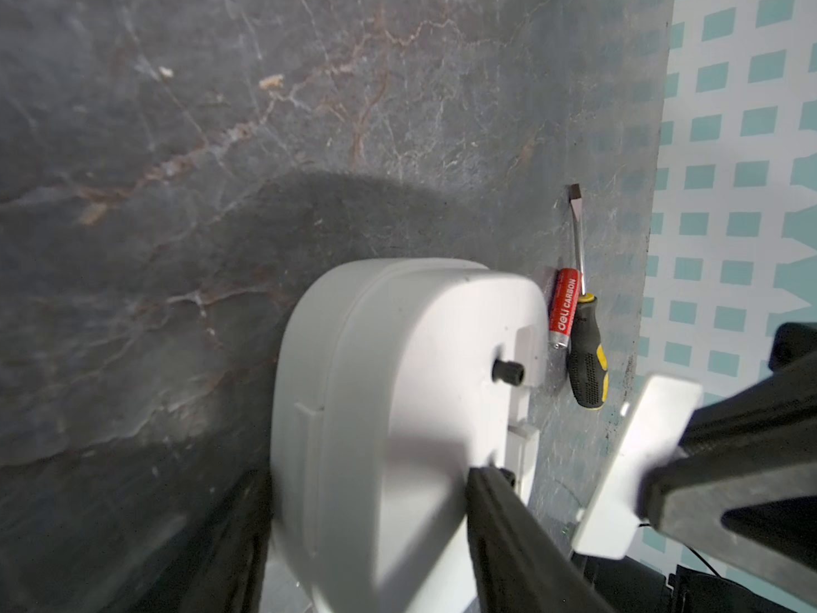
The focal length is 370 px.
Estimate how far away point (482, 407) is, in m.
0.099
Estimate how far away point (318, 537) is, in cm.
8.3
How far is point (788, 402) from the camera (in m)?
0.115
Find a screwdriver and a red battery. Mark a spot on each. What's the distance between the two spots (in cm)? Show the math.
Screwdriver: pixel (587, 363), depth ≈ 27.1 cm
Red battery: pixel (569, 282), depth ≈ 24.1 cm
Offset across the image ≈ 6.3 cm
Depth offset = 27.1 − 24.1 = 3.0 cm
Total distance = √(offset across the image² + depth offset²) = √(6.3² + 3.0²) = 7.0 cm
